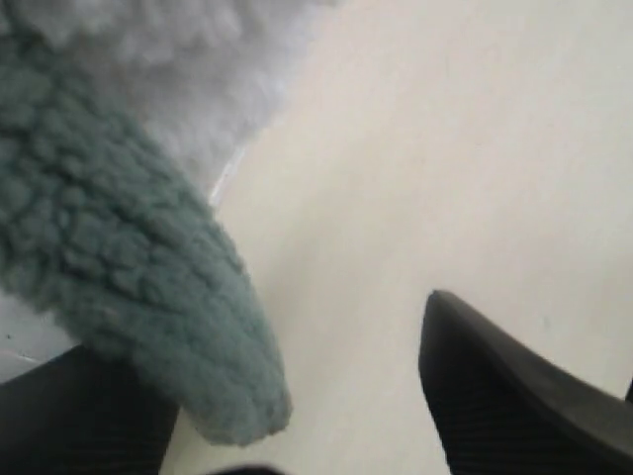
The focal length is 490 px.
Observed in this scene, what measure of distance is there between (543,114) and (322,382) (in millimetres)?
205

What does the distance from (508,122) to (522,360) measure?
224 mm

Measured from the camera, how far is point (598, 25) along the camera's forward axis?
0.322 metres

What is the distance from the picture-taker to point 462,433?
96 mm

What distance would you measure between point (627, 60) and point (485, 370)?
33.8 centimetres

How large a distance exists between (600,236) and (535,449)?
29.8 centimetres

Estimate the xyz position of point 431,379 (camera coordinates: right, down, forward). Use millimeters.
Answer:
(27, 38, 113)

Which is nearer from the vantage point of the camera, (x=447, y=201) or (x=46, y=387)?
(x=46, y=387)

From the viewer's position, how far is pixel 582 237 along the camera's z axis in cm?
31.1

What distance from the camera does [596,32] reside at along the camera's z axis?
32.0cm

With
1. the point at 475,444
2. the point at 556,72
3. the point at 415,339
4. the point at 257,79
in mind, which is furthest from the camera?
the point at 556,72

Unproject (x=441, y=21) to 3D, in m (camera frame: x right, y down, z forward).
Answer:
(0.067, -0.103, 0.260)

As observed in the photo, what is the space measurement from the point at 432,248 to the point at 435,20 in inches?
4.73

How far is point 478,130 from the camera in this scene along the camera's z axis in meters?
0.270

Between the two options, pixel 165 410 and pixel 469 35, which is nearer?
pixel 165 410

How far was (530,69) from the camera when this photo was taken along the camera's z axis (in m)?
0.291

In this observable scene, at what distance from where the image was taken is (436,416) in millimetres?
110

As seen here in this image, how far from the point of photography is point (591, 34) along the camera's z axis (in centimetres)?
31.8

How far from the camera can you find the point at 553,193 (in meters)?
0.299

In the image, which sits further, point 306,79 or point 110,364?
point 306,79

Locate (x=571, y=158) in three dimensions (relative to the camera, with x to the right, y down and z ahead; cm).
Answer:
(16.0, -3.6, 30.7)

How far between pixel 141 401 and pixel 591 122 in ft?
1.066

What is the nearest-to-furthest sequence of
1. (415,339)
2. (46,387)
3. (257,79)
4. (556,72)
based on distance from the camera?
1. (46,387)
2. (257,79)
3. (415,339)
4. (556,72)
